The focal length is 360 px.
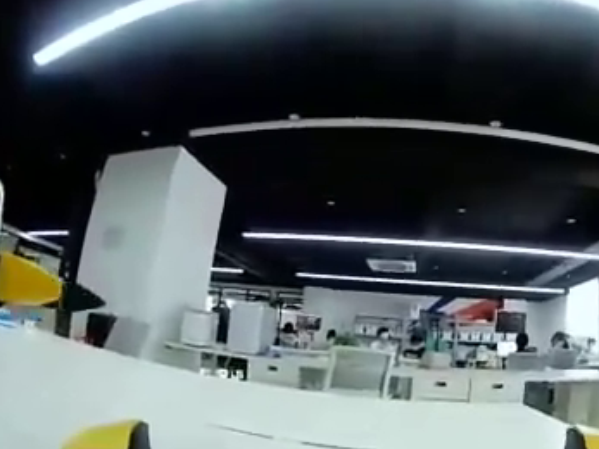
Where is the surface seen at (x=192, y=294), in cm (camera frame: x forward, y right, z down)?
(359.2, -111.5, 68.7)

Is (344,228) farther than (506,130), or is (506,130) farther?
(344,228)

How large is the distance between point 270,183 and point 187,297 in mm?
1589

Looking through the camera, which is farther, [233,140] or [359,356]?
[233,140]

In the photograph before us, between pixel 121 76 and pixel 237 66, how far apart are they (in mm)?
1061

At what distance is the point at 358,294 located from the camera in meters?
5.161

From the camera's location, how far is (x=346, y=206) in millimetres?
4435

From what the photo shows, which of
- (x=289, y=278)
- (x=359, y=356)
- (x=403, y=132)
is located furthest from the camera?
(x=289, y=278)

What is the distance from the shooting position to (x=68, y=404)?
469 mm

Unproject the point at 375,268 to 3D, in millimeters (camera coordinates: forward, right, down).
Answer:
(4981, 1059, 611)

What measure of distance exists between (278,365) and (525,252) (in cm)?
401.6

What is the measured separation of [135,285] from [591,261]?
5900 millimetres

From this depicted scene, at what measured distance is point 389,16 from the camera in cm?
192.9

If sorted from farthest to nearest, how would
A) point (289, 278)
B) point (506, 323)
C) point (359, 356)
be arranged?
point (289, 278) → point (506, 323) → point (359, 356)

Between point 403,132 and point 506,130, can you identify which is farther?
point 403,132

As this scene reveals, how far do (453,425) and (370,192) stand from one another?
11.493 feet

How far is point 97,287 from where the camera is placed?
316.2cm

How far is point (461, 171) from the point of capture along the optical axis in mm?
3316

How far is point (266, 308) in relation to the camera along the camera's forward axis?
109.24 inches

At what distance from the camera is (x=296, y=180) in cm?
404.4

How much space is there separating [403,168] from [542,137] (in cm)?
141.1

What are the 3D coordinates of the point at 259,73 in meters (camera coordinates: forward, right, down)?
(2.594, -0.328, -1.148)

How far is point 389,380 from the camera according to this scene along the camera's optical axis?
7.394 ft
